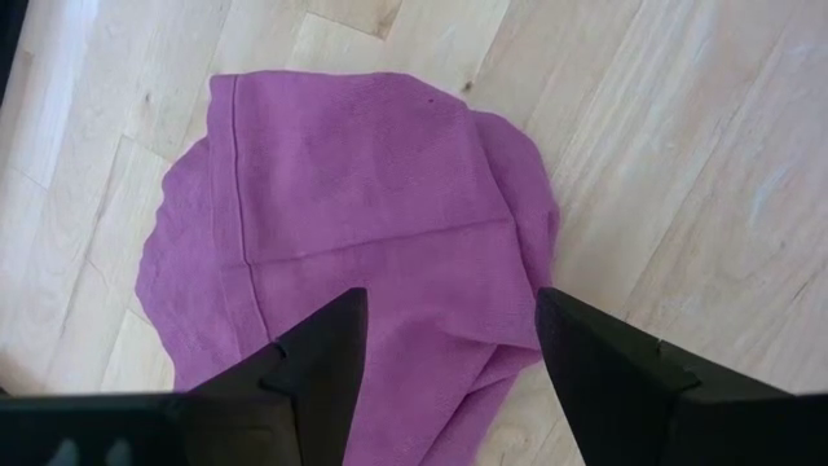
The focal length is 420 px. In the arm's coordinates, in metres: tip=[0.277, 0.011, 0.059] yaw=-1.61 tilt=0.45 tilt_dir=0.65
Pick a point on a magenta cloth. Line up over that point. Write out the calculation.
Magenta cloth: at (362, 194)
Going straight down, the gripper lands at: (483, 287)
Offset right in the picture ≈ -0.045 m
Offset up in the picture ≈ 0.035 m
Picture right, in the arm's axes = (cos(yaw), sin(yaw)) = (cos(-1.61), sin(-1.61)) = (-0.039, -0.999)
Picture up, in the arm's axes = (-sin(yaw), cos(yaw)) = (0.999, -0.039)
Move = offset right × picture right + offset up × picture up = -0.045 × (-0.039, -0.999) + 0.035 × (0.999, -0.039) = (0.037, 0.044) m
Target = tip + move = (0.277, 0.011) + (0.037, 0.044) = (0.314, 0.055) m
Distance to move = √(0.037² + 0.044²) = 0.057 m
Lined up before the move (within 0.02 m)? 0.057 ≥ 0.02, so no
